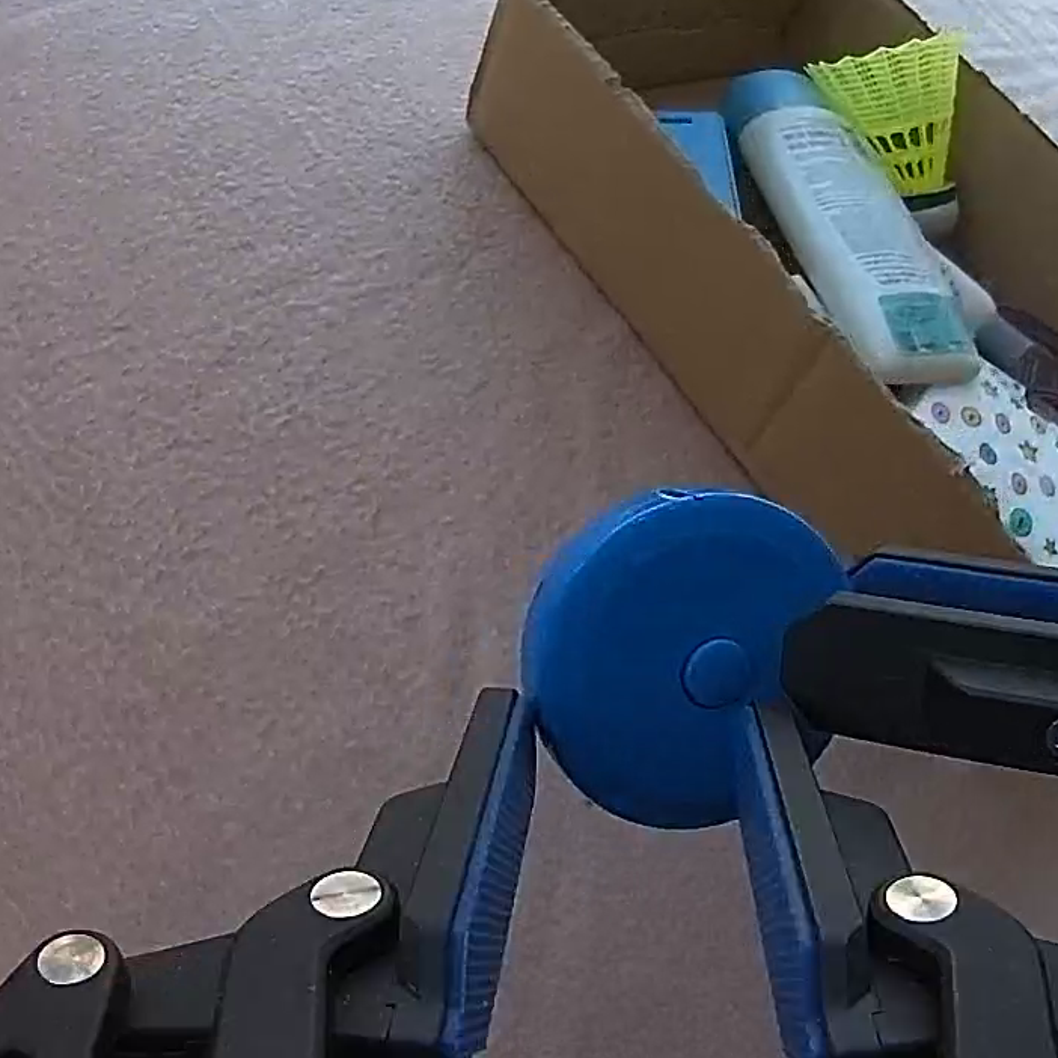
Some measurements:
1. Tell me how wide the blue round tape measure is.
Roughly 0.036 m.
2. Tell me which of the blue round tape measure and the cardboard box is more distant from the lens.
The cardboard box.
